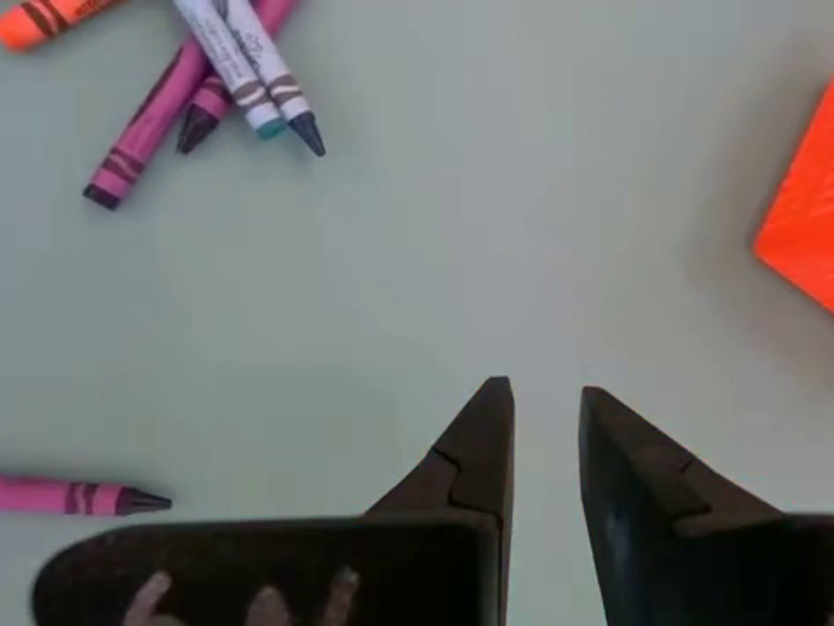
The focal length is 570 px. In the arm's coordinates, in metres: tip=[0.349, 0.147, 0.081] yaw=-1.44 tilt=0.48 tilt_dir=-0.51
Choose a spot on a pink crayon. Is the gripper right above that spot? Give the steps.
Pink crayon: pixel (47, 496)
Where the gripper would land: (453, 375)
Offset right in the image ≈ -0.111 m
Offset up in the image ≈ -0.029 m
Image right, in the arm's axes = (cos(yaw), sin(yaw)) = (cos(-1.44), sin(-1.44)) = (0.130, -0.991)
Image up, in the arm's axes = (-sin(yaw), cos(yaw)) = (0.991, 0.130)
Move = offset right * image right + offset up * image up = -0.111 * (0.130, -0.991) + (-0.029) * (0.991, 0.130) = (-0.043, 0.106) m
New position = tip + move = (0.349, 0.147) + (-0.043, 0.106) = (0.306, 0.253) m
Length of the move = sqrt((-0.043)^2 + 0.106^2) = 0.114 m
Lined up (within 0.02 m)? 0.114 >= 0.02, so no
